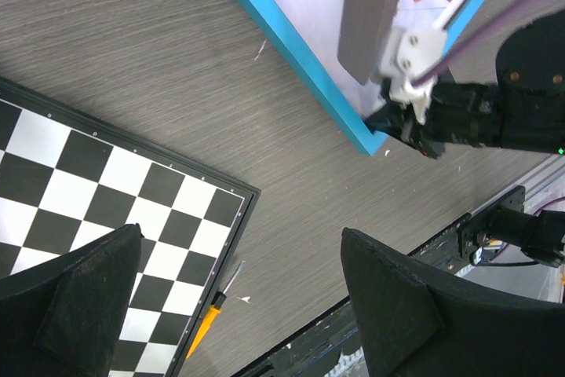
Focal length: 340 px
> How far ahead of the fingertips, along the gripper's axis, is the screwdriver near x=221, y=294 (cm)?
7.8 centimeters or so.
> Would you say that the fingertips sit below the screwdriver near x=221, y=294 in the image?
No.
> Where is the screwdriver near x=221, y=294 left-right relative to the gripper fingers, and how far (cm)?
Just about 2.5 centimeters left.
